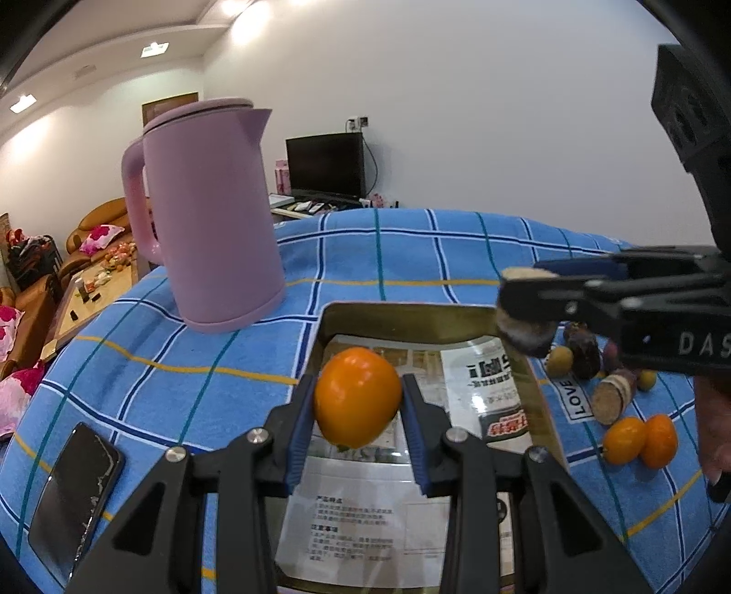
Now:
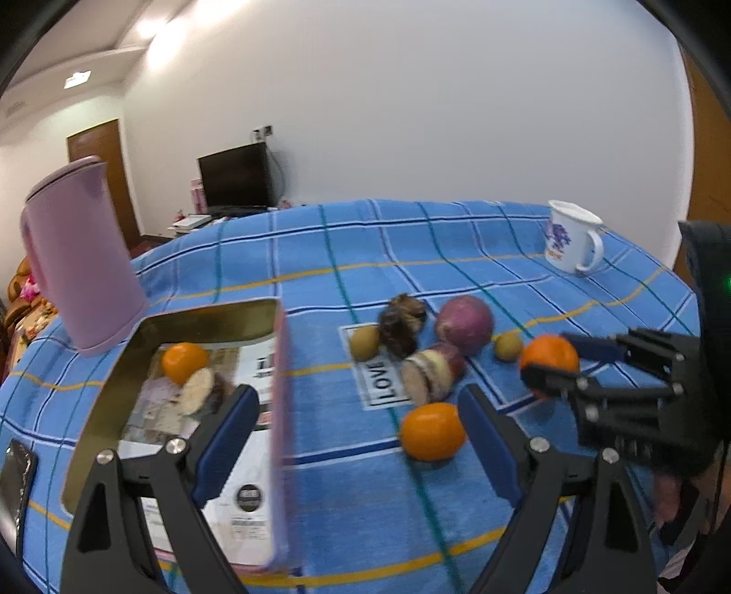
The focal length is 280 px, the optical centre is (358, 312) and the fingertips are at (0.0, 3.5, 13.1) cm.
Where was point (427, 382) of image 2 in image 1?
[621, 402]
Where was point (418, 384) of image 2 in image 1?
[613, 403]
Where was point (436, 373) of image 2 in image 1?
[626, 395]
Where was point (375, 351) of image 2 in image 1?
[568, 370]
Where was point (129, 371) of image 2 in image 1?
[313, 363]
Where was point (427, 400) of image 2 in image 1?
[618, 417]
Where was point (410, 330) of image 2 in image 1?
[598, 354]
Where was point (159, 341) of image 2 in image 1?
[335, 331]
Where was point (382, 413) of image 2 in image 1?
[580, 427]
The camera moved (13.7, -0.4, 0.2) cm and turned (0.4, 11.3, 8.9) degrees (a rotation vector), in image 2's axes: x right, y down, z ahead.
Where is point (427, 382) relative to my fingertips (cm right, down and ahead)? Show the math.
In image 1: (621, 402)
Lens distortion: too large to triangulate
Depth by eye ≈ 16.8 cm
Right of the camera ≈ 4.4 cm
Down from the camera ≈ 4.4 cm
Offset = (right, down, depth) − fingertips = (4.4, 4.4, 16.8) − (0.0, 3.5, 13.1) = (4.4, 0.9, 3.7) cm
Would closing now pinch that exact spot? no
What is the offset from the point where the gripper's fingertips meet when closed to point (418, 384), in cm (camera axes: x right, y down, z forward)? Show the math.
In image 1: (613, 403)
Lens distortion: too large to triangulate
Depth by eye ≈ 17.5 cm
Right of the camera ≈ 4.0 cm
Down from the camera ≈ 4.7 cm
Offset = (right, down, depth) − fingertips = (4.0, 4.7, 17.5) − (0.0, 3.5, 13.1) = (4.0, 1.2, 4.4) cm
Would closing now pinch that exact spot? no
